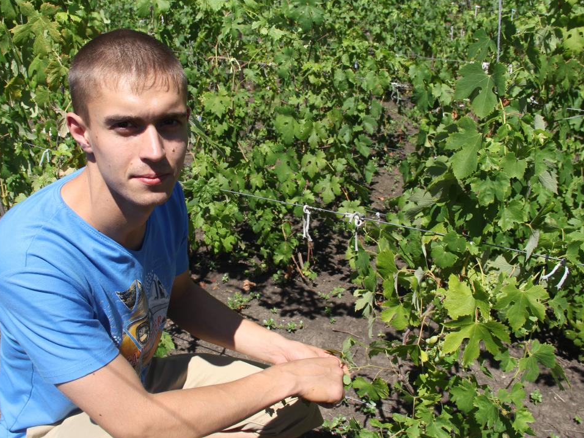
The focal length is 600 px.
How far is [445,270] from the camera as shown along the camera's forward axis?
6.77 feet

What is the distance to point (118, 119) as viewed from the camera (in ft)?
4.61

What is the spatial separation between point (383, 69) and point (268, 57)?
33.3 inches

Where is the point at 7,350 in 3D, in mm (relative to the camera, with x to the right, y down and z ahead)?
(-775, 359, 1611)

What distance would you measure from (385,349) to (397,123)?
5796mm

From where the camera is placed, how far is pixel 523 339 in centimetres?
351

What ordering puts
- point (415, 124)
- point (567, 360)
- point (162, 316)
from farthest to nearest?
point (415, 124), point (567, 360), point (162, 316)

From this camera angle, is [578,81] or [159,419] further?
[578,81]

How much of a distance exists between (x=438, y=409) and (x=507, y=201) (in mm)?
1356

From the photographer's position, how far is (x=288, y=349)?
1939 millimetres

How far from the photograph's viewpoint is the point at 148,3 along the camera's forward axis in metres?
3.73

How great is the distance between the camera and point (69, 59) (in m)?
2.68

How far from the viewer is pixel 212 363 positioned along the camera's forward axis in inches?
83.1

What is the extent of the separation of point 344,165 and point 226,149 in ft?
2.56

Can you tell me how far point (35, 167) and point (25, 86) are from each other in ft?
1.33

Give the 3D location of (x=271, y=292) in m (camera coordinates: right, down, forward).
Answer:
(-0.14, 0.49, 4.03)

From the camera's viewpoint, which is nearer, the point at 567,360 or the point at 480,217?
the point at 480,217

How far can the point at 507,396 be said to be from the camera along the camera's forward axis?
187cm

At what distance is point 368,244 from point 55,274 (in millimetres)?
2915

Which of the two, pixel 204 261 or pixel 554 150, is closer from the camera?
pixel 554 150

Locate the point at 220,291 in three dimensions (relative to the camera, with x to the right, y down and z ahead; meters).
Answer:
(-0.48, 0.49, 4.03)

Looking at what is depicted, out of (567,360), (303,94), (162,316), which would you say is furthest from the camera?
(303,94)

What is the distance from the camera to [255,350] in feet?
6.50
